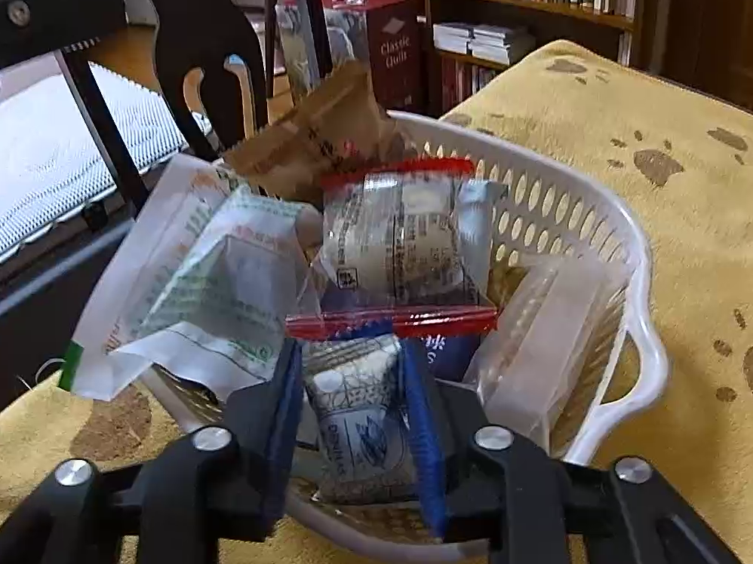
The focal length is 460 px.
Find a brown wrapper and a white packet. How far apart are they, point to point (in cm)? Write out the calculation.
Brown wrapper: pixel (337, 130), depth ≈ 17.6 cm
White packet: pixel (526, 369), depth ≈ 11.3 cm
Gap across the image ≈ 9.1 cm
Depth gap = 17.6 - 11.3 = 6.3 cm
Straight-line distance = √(gap across the image² + depth gap²) = √(9.1² + 6.3²) = 11.1 cm
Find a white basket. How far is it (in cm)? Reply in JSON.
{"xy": [559, 209], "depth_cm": 18.5}
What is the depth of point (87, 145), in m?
1.227
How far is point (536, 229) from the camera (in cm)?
19.5
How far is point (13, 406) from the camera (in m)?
0.177
